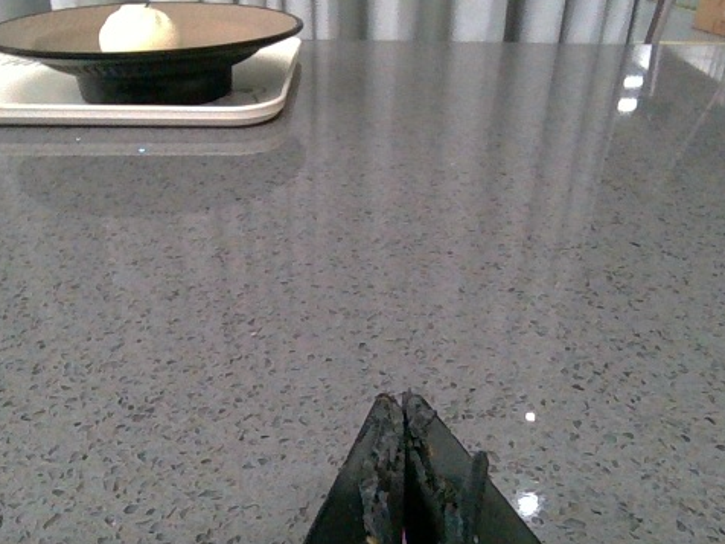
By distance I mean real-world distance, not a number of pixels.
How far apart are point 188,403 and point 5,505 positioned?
0.168ft

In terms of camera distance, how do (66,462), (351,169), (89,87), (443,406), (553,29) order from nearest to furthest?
(66,462), (443,406), (351,169), (89,87), (553,29)

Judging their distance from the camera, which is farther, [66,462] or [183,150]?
[183,150]

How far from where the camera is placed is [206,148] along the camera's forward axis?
0.362m

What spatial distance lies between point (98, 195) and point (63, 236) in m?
0.045

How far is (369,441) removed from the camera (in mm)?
84

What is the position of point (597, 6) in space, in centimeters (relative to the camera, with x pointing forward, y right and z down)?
(66.3, 25.4, -28.7)

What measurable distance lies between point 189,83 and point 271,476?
0.332 metres

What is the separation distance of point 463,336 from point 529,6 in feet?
1.922

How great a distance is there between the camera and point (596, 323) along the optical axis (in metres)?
0.216

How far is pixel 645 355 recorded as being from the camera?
20.2cm

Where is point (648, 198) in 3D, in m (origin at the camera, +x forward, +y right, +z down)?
(0.318, 0.147, -0.038)

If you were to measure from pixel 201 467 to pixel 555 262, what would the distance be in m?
0.167

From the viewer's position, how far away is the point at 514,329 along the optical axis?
0.695ft

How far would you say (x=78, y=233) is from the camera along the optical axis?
10.28 inches

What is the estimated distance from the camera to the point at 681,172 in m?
0.350

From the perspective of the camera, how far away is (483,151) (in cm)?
37.3

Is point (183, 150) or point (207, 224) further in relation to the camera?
point (183, 150)

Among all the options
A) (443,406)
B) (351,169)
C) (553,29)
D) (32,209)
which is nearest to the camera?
(443,406)

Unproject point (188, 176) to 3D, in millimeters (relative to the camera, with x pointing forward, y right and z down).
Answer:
(323, -94, -52)

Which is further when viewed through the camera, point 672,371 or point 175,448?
point 672,371

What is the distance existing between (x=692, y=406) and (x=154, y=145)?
1.024 ft

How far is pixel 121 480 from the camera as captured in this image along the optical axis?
0.148 meters
